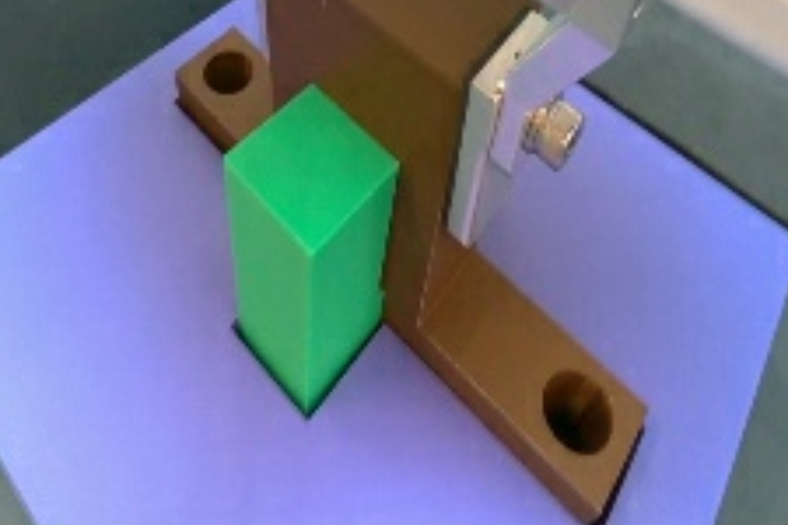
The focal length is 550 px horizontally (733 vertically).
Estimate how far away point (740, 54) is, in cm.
28.5
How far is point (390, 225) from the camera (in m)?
0.145
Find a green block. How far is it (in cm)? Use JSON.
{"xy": [316, 253], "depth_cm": 11.9}
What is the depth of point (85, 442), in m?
0.148
